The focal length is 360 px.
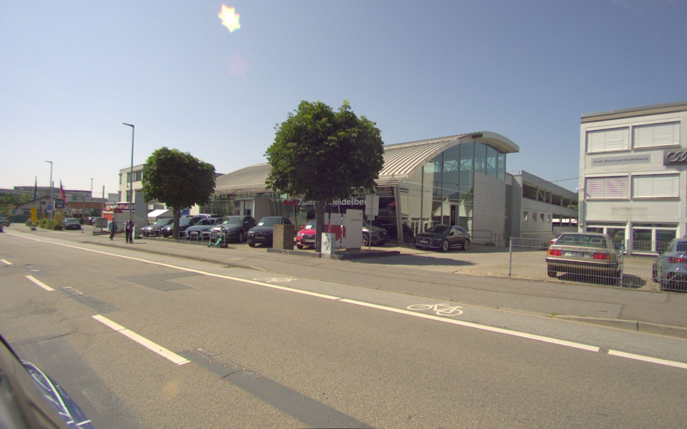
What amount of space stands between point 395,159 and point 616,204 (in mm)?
14231

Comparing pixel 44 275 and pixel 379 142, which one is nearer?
pixel 44 275

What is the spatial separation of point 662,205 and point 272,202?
2719 centimetres

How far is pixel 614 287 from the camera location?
834 cm

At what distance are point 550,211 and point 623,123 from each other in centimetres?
3283

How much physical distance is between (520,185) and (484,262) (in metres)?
30.8

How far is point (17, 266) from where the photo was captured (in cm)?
1111

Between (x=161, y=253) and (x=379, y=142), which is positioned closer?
(x=379, y=142)

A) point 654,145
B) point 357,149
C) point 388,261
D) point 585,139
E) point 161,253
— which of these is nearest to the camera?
point 388,261

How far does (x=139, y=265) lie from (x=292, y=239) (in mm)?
6796

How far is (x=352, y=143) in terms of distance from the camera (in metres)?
14.8

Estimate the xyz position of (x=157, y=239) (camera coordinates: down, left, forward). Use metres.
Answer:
(1.85, 13.10, 25.82)

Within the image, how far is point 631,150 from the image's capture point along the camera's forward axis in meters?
22.3

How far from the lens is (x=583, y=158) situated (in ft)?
78.6

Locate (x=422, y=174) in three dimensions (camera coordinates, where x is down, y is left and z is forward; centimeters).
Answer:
(-259, -576, 2452)

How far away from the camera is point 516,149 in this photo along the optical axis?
37.7 metres

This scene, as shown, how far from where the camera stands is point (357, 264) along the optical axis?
13.2 meters

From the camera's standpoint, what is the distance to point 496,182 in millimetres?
35571

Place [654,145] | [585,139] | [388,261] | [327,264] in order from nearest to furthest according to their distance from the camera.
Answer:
[327,264] < [388,261] < [654,145] < [585,139]

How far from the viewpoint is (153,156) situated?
23.7m

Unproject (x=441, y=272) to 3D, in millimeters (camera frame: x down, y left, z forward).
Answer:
(1780, -3158, 10926)

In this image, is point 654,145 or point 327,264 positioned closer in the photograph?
point 327,264

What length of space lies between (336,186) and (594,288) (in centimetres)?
1118
